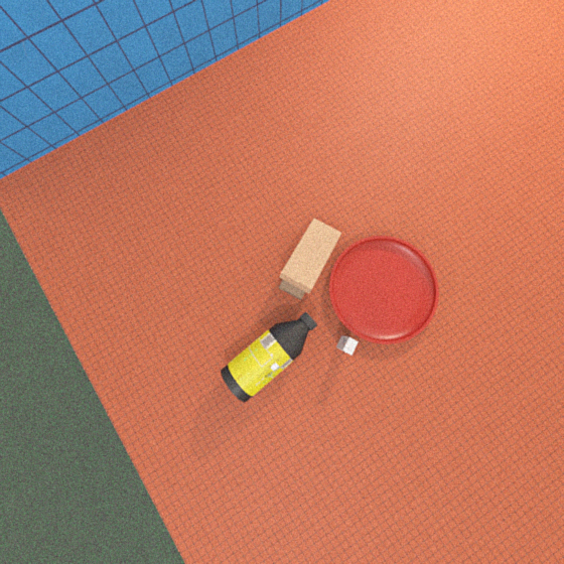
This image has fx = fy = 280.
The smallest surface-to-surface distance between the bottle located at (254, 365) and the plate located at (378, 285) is 40 mm.
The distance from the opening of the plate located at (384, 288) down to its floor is 14 mm.
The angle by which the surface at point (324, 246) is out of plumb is 75°.
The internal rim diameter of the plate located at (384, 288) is 177 mm.
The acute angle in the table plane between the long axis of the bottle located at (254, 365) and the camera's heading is 48°.
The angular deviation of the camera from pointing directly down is 8°.
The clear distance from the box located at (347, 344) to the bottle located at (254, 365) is 48 mm.
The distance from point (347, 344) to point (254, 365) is 145 mm.
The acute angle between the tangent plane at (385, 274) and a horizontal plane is 0°.
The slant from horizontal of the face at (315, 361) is 0°.
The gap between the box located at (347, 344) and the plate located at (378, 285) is 11 mm.
